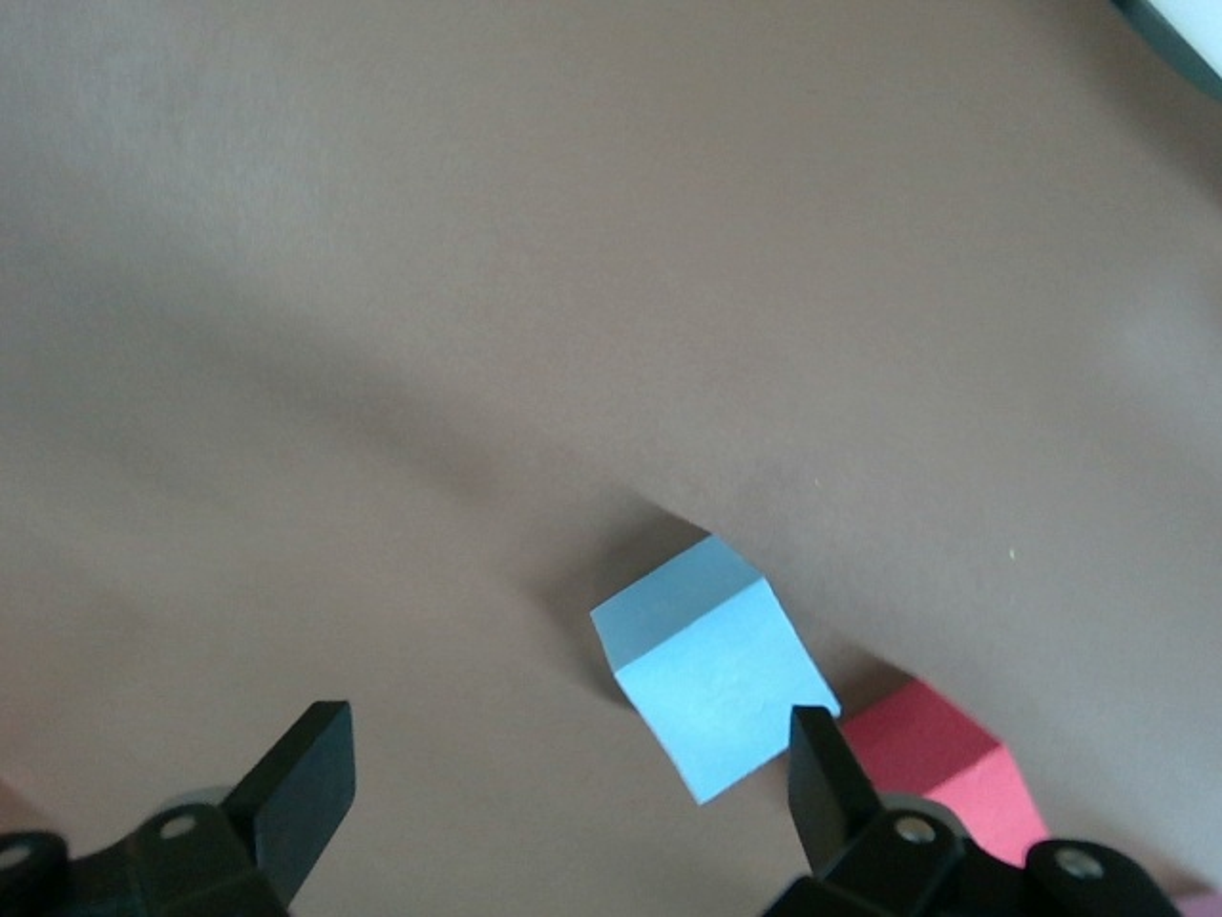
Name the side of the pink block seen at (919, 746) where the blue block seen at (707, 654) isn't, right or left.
right
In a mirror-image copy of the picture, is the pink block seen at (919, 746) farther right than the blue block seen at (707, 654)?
no
